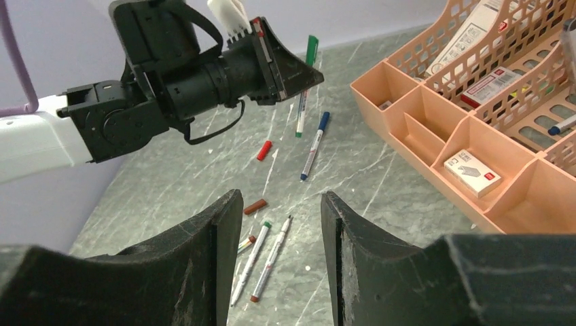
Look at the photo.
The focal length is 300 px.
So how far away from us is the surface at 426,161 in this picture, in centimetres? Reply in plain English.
Its depth is about 41.0 centimeters.

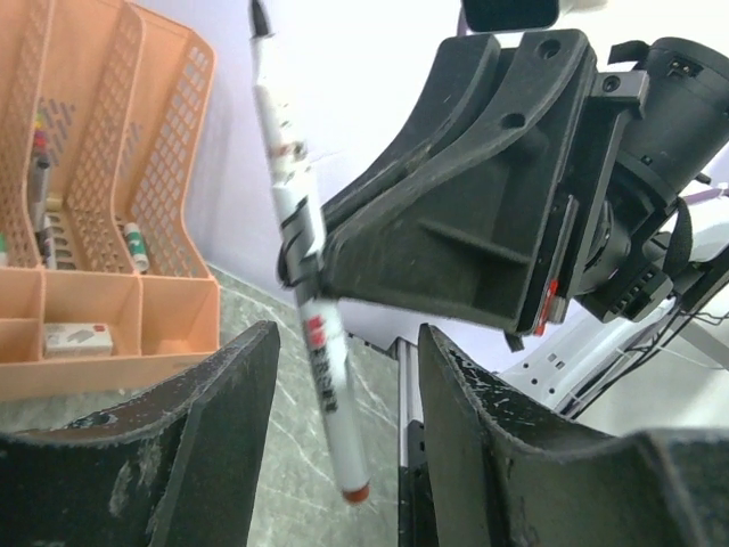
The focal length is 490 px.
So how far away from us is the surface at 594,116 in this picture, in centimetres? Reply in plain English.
Its depth is about 17.4 centimeters.

